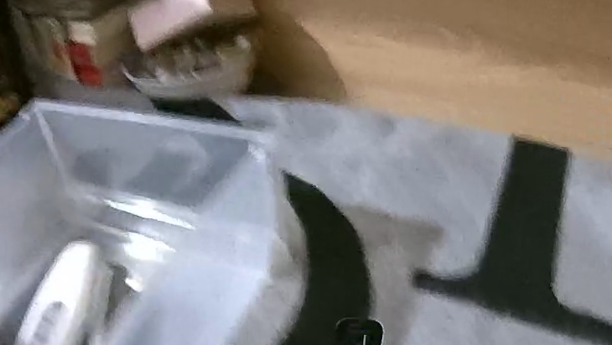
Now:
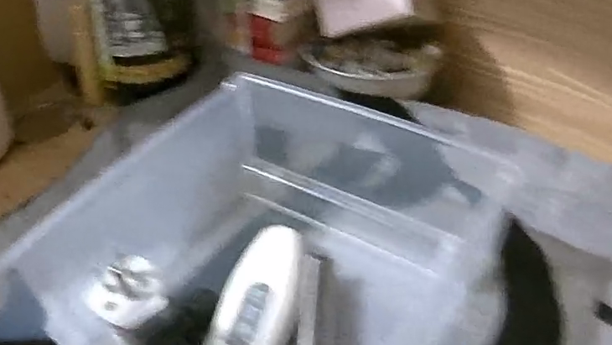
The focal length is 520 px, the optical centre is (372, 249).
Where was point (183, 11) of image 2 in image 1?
[5, 51]
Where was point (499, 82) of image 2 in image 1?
[324, 61]
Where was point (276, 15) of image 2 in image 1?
[88, 38]
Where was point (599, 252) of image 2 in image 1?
[419, 216]
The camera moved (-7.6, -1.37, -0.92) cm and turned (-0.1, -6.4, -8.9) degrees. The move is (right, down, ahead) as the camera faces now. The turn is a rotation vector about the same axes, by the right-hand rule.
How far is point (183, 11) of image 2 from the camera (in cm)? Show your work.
Same point in image 1: (5, 51)
Lens distortion: too large to triangulate
Estimated depth ≈ 33.2 cm
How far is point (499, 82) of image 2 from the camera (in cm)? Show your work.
Same point in image 1: (324, 61)
Lens distortion: too large to triangulate
Estimated depth ≈ 41.5 cm
